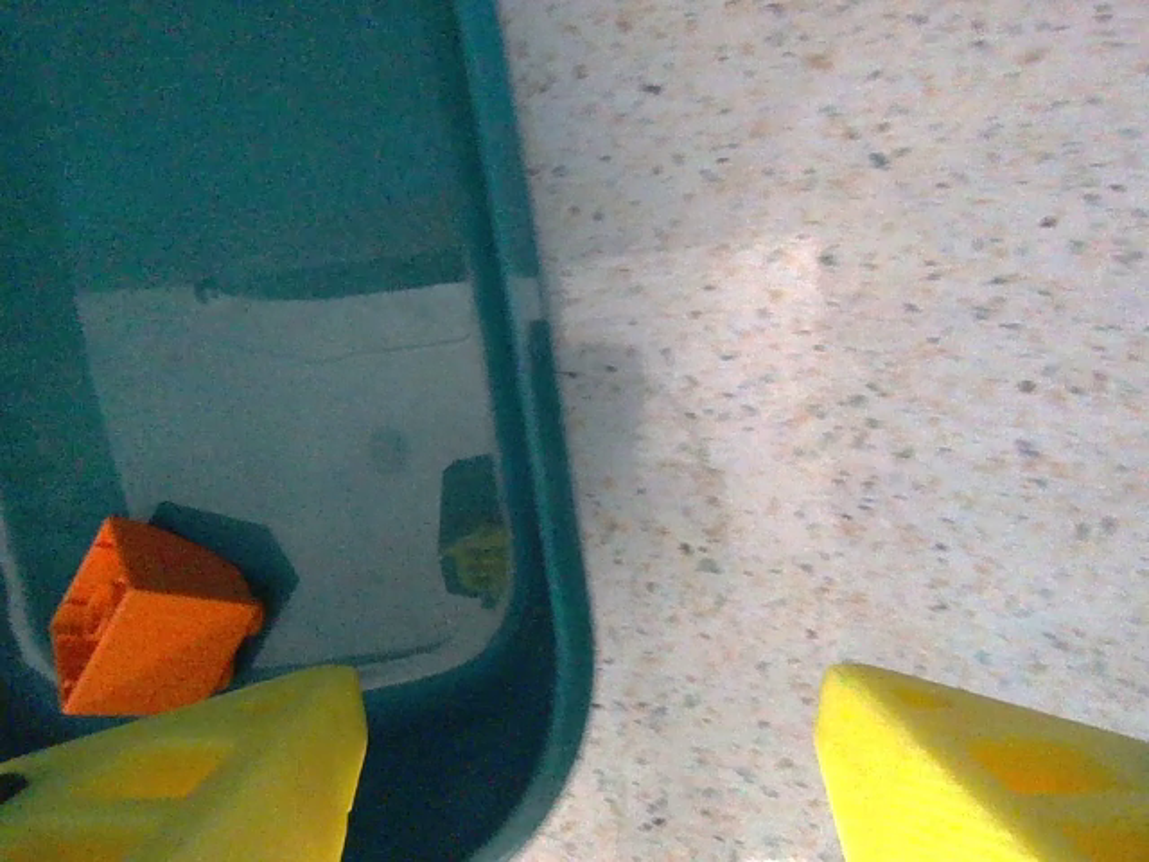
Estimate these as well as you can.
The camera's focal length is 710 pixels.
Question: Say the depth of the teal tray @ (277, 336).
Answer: Around 17.0 centimetres

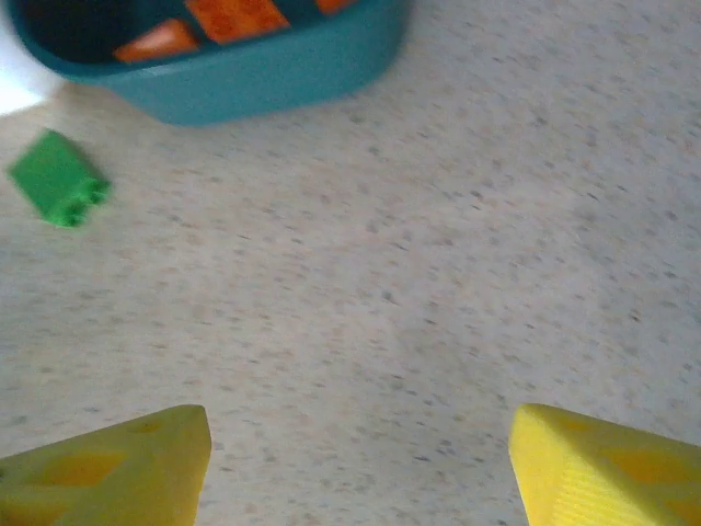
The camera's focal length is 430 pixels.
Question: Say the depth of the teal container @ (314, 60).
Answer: Around 15.7 centimetres

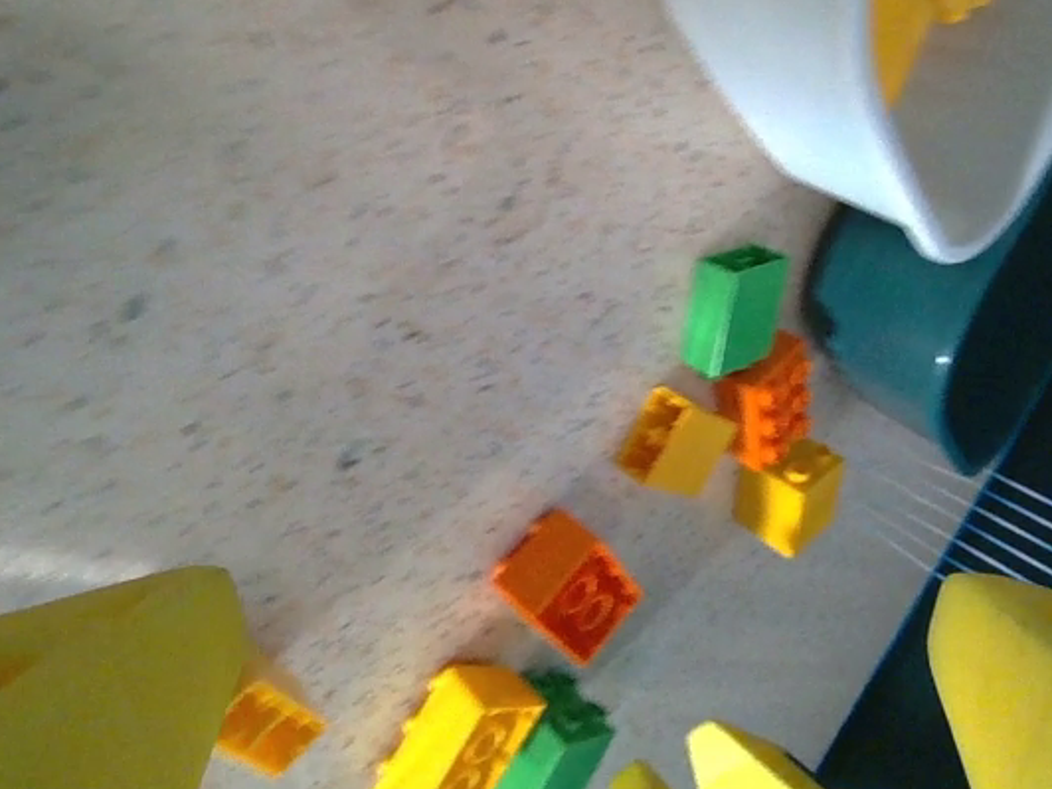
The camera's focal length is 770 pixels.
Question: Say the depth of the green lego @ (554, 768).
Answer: Around 25.5 centimetres

